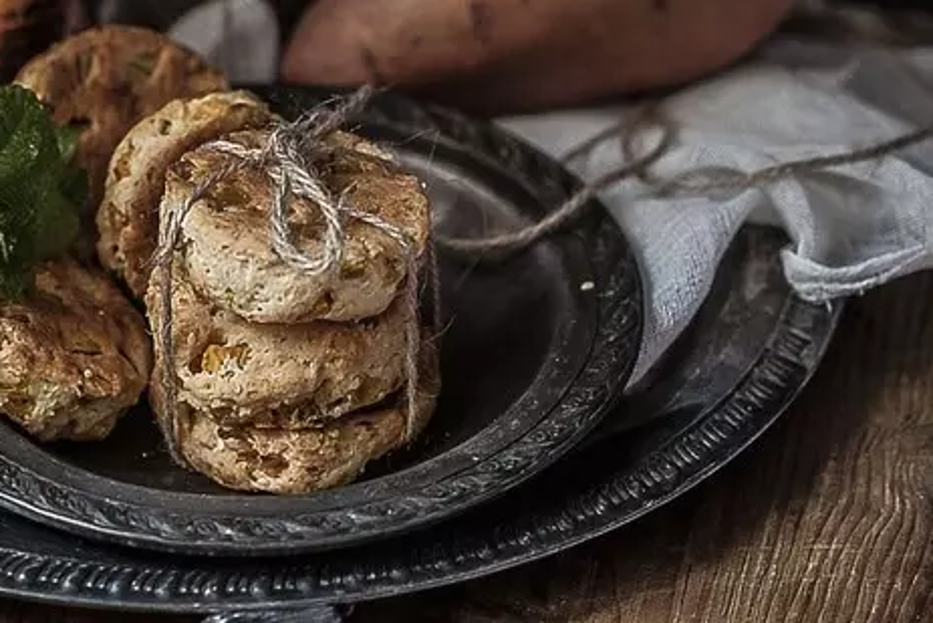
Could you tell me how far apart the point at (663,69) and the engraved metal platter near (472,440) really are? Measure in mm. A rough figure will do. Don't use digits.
two hundred eleven millimetres
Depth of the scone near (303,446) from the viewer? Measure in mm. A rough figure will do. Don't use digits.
seven hundred seventy-four millimetres
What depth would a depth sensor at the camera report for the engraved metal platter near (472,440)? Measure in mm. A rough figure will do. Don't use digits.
seven hundred ninety-three millimetres
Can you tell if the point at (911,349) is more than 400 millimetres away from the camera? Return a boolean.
true
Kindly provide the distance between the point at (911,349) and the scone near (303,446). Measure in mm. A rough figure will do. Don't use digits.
two hundred sixteen millimetres
